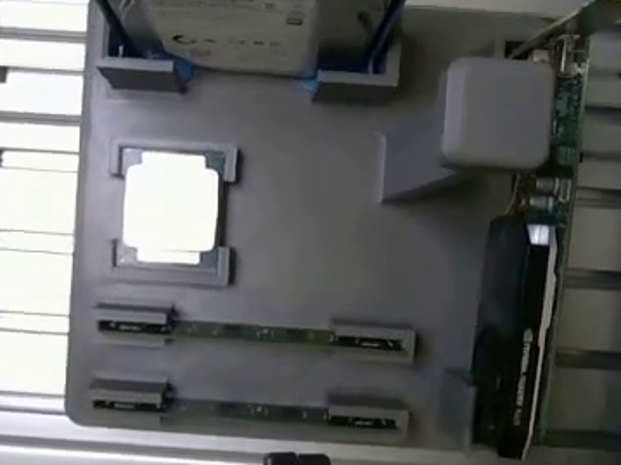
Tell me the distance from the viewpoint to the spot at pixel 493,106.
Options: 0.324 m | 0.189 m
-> 0.189 m
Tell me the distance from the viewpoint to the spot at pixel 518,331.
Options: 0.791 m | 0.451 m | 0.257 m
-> 0.257 m
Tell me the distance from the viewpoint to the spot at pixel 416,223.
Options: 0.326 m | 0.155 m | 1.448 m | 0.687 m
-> 0.326 m
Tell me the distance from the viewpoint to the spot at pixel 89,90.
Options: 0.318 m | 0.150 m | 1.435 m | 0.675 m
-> 0.318 m
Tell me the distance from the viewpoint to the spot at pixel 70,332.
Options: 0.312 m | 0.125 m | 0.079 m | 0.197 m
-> 0.312 m
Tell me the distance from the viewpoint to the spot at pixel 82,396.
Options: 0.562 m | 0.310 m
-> 0.310 m
